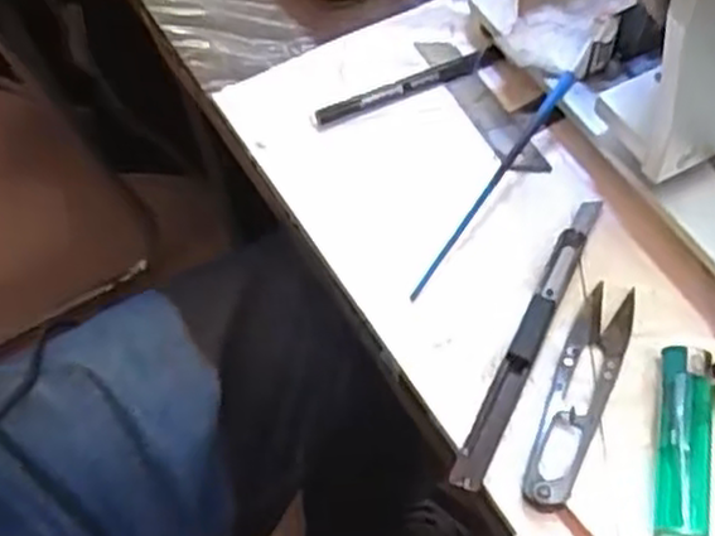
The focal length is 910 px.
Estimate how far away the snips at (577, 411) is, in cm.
34.9
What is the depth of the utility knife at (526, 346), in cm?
36.3
